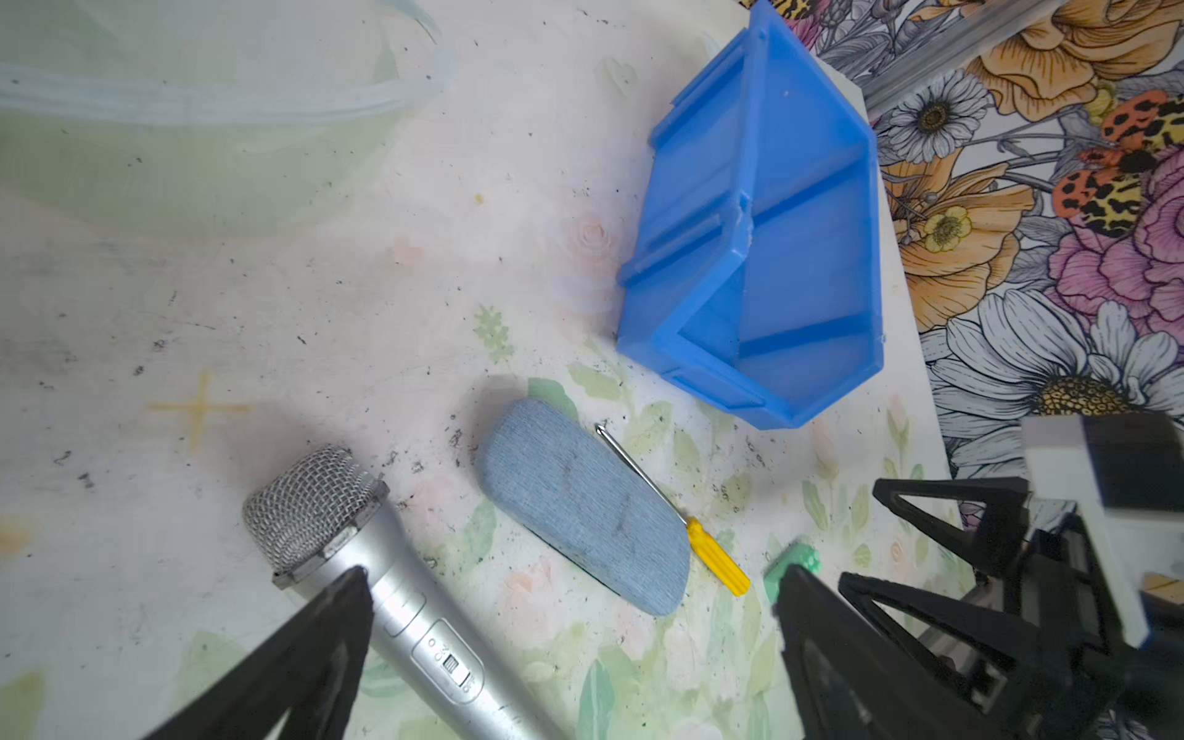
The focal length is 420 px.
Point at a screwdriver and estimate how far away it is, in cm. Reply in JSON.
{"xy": [705, 546], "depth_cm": 29.9}
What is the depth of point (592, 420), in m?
0.285
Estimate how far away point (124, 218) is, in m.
0.181
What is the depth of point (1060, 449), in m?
0.186
